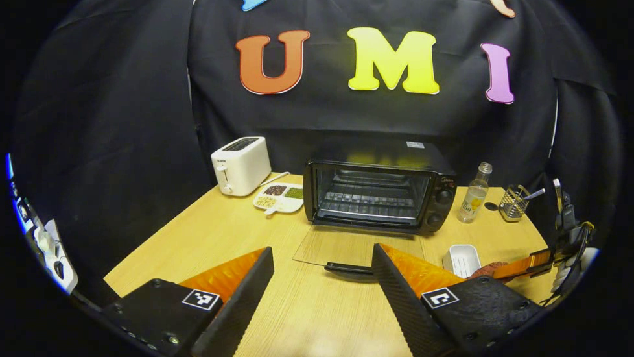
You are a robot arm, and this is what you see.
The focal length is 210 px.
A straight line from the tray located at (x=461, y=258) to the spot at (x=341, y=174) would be 44 centimetres long.
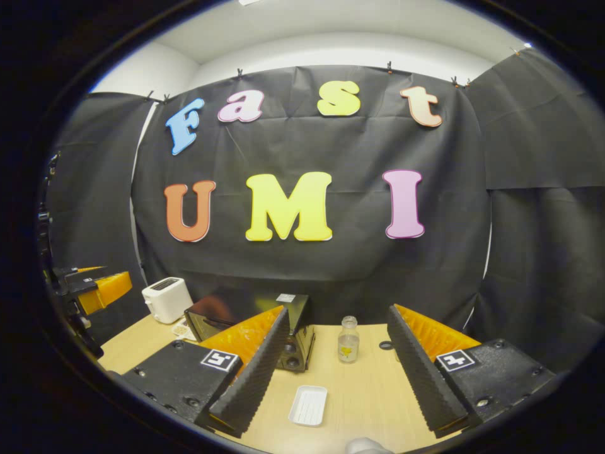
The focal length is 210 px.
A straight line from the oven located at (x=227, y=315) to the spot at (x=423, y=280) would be 75 centimetres long.
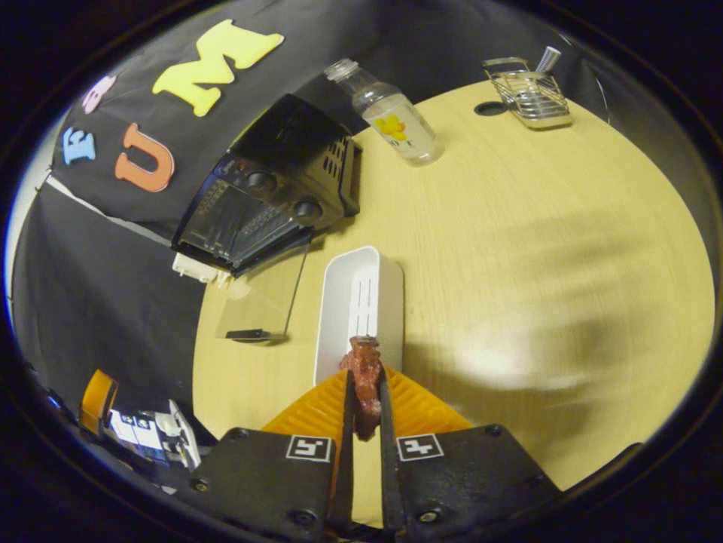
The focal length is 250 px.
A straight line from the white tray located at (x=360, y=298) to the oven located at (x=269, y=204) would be 17 centimetres long.
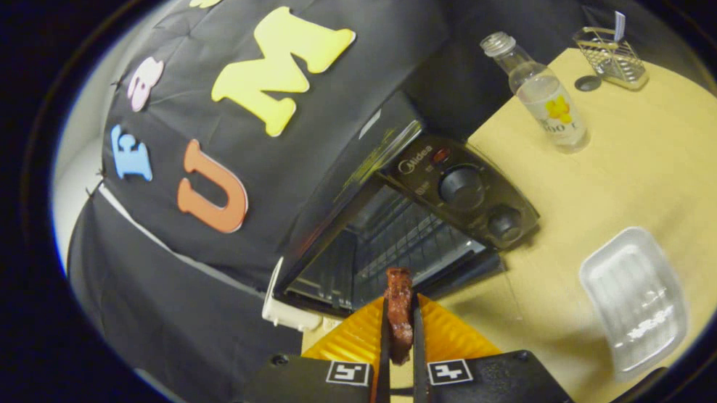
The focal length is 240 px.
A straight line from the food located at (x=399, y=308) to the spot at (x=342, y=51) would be 57 centimetres long.
